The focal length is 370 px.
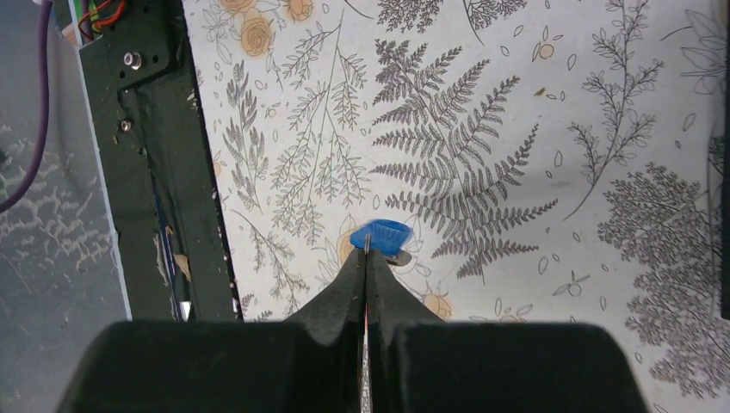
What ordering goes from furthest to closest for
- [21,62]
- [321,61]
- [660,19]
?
[21,62] → [321,61] → [660,19]

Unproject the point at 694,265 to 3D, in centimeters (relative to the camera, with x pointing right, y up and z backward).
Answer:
(16.3, -2.7, -18.4)

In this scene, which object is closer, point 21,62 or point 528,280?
point 528,280

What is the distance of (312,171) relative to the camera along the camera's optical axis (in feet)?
0.848

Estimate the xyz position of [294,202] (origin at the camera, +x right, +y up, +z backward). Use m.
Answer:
(-0.052, 0.006, -0.266)

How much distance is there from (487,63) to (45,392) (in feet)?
1.755

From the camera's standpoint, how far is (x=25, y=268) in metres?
0.393

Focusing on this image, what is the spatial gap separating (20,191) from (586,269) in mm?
479

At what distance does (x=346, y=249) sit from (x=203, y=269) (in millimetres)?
130

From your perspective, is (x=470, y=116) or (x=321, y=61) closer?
(x=470, y=116)

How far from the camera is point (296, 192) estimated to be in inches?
10.42

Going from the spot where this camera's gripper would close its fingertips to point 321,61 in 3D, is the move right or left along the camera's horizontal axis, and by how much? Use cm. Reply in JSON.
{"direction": "left", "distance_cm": 3.1}

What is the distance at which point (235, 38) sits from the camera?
27.3 cm

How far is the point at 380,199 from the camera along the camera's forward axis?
0.793ft

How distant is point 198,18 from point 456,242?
0.256 m

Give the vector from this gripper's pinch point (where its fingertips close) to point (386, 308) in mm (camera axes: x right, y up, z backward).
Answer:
(5, -4, 64)

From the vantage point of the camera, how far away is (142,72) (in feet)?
0.981

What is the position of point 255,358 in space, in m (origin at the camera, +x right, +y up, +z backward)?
(-0.010, -0.013, -0.032)

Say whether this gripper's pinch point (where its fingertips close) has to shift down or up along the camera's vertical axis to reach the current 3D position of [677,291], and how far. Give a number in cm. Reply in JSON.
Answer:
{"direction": "down", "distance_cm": 2.3}

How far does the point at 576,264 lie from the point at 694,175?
0.069 meters

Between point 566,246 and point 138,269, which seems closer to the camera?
point 566,246

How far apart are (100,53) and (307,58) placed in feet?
0.685

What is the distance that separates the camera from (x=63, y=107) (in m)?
0.349

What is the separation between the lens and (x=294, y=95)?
0.848 ft

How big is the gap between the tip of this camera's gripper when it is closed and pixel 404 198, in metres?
0.093

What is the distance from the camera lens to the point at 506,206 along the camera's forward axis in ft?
0.702

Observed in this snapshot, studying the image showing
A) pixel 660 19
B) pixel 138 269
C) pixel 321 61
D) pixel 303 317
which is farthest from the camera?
pixel 138 269
